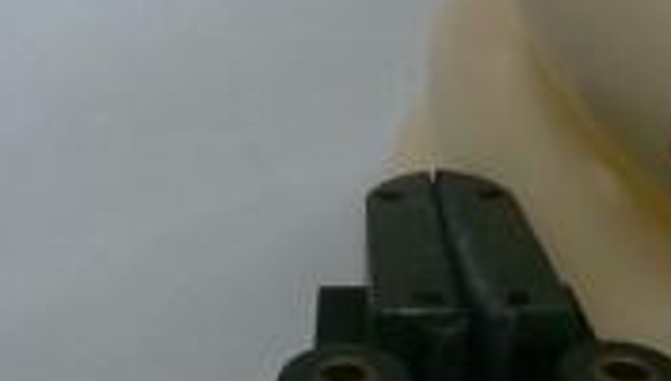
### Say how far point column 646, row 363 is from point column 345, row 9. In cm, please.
approx. 15.3cm

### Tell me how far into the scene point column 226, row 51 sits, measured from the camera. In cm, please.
approx. 19.6cm

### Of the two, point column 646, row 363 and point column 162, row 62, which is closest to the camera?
point column 646, row 363

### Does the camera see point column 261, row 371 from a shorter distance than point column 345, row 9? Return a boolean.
true

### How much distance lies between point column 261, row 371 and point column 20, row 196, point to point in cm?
approx. 6.0cm

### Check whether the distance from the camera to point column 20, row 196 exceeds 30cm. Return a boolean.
false

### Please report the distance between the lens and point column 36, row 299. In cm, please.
approx. 15.5cm

